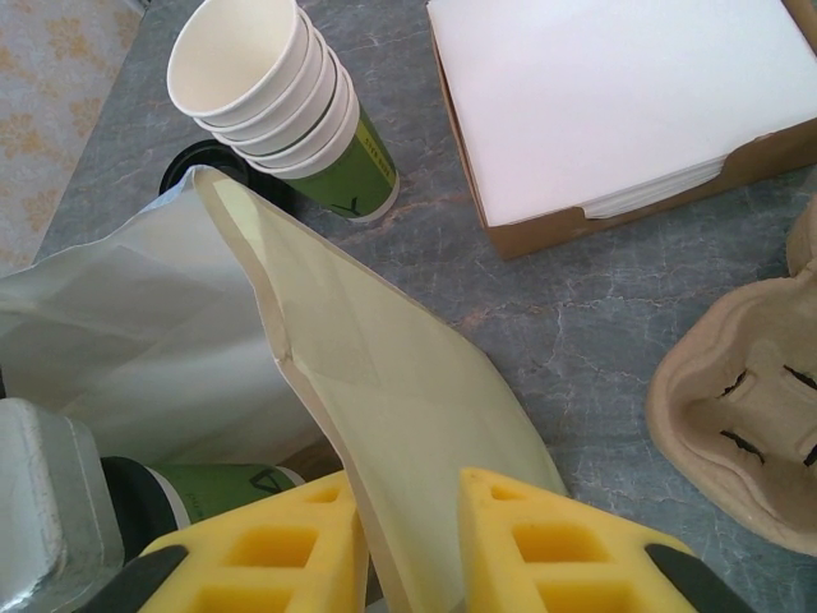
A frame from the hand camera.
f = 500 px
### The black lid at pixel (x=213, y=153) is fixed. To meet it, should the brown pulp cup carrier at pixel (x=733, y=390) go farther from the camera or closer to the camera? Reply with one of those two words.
Farther.

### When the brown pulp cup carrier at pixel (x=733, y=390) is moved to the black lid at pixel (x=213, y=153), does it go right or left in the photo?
Left.

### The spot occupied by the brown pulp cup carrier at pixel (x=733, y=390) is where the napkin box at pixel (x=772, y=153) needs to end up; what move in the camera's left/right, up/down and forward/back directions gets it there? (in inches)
1.6 in left, 5.2 in down, 1.1 in back.

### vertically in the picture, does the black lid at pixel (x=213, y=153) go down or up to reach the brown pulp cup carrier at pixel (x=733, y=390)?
Down.

